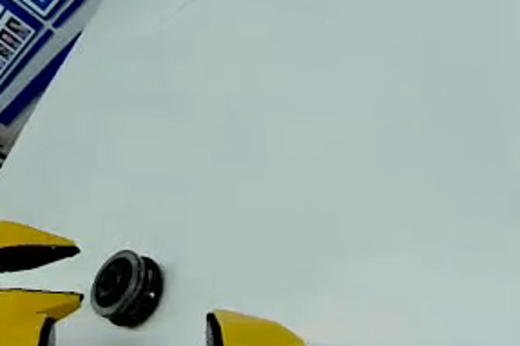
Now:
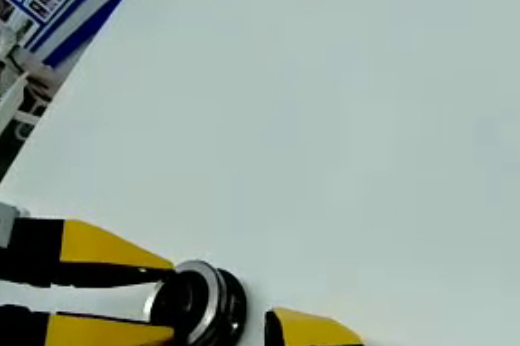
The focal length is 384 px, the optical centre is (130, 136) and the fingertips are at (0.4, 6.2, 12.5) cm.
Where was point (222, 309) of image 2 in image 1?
[141, 283]
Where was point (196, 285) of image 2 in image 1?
[123, 267]
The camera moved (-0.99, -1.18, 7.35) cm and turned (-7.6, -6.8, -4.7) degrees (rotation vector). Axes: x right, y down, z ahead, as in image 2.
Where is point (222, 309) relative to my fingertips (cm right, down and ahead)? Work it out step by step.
Match in image 1: (141, 283)
Lens distortion: too large to triangulate
Depth ~ 12.8 cm
Right of the camera ~ 3.4 cm
Down from the camera ~ 6.4 cm
Offset = (right, down, depth) - fingertips = (3.4, 6.4, 12.8) - (0.4, 6.2, 12.5) = (3.0, 0.2, 0.3) cm
Between the fingers? maybe
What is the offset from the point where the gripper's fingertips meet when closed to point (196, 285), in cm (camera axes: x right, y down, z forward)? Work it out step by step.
Match in image 1: (123, 267)
Lens distortion: large, but it has little effect on this depth
With the camera's turn undone = (123, 267) rotated by (7.6, 6.8, 4.7) degrees = (160, 213)
Parallax in y = 213 - 285 = -72 px
Pixels from centre = 213 - 136 = 77 px
Depth = (focal length * move down - pixels from centre * move ahead) / parallax = (384 * (-1.18) - 77 * 7.35) / (-72) = (-453.12 - 565.95) / (-72) = -1019.07 / (-72) = 14.2 cm
Right of the camera ~ 2.6 cm
Down from the camera ~ 5.9 cm
Offset = (right, down, depth) - fingertips = (2.6, 5.9, 14.2) - (0.4, 6.2, 12.5) = (2.2, -0.3, 1.7) cm
Between the fingers? no
